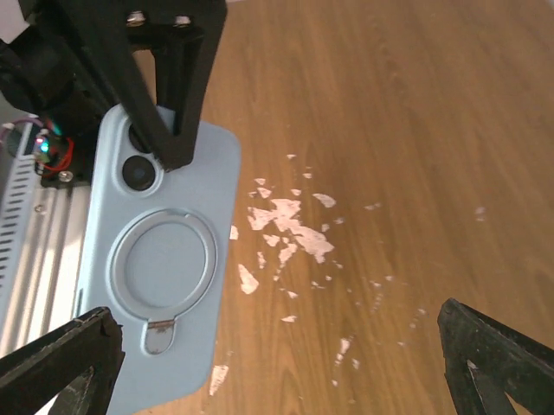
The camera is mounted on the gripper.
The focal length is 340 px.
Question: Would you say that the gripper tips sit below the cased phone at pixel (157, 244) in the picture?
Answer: yes

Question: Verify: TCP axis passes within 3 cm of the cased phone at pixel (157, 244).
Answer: no

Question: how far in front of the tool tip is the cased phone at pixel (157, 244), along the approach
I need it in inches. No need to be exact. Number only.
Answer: 3

